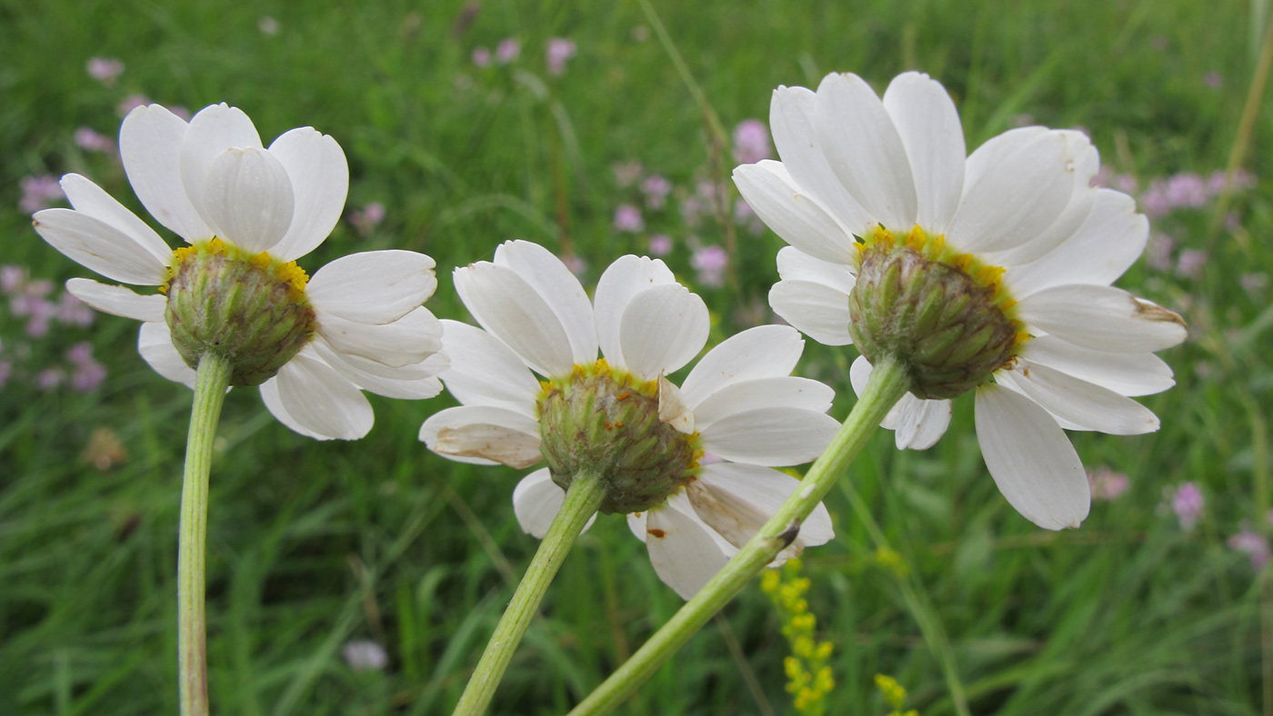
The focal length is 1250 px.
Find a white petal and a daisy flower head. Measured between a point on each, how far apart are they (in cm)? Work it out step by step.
White petal: at (1103, 320), depth ≈ 9.1 cm
Daisy flower head: at (964, 275), depth ≈ 9.7 cm
Offset across the image ≈ 0.9 cm
Depth offset = 9.7 - 9.1 = 0.6 cm
Distance = sqrt(offset across the image^2 + depth offset^2) = sqrt(0.9^2 + 0.6^2) = 1.1 cm
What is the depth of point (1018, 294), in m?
0.10
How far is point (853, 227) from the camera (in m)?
0.10
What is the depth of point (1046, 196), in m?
0.09
